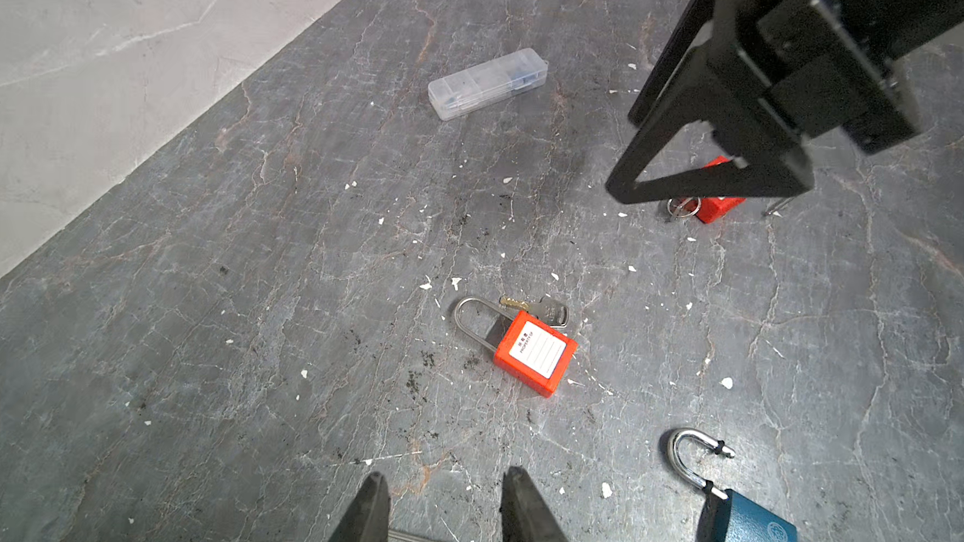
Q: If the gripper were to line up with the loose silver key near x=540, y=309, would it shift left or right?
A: right
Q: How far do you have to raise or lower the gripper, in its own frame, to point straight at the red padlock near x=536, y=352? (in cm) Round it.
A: down 6 cm
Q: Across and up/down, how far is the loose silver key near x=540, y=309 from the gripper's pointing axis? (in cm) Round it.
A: right 8 cm, then down 6 cm
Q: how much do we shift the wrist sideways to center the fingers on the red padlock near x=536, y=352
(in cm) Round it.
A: right 6 cm
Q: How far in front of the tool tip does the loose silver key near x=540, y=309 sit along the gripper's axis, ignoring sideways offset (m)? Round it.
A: about 0.19 m
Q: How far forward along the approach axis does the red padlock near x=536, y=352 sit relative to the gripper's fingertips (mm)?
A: about 143 mm
